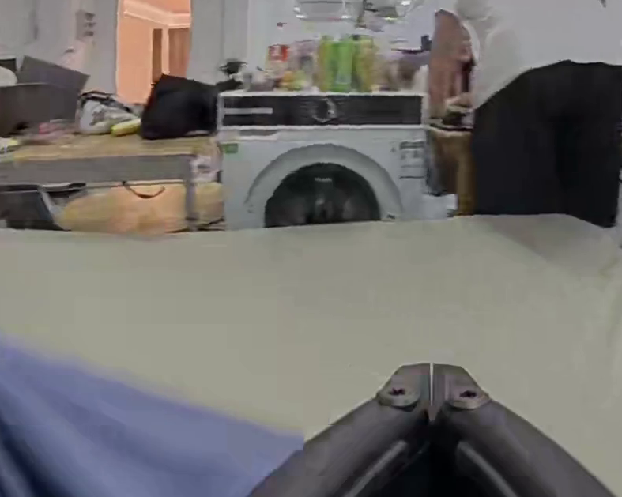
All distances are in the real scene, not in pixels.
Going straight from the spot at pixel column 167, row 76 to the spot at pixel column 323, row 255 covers 75.2 cm.
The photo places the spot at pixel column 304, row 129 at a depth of 120.2 cm.
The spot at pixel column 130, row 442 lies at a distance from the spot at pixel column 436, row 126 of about 113.7 cm.
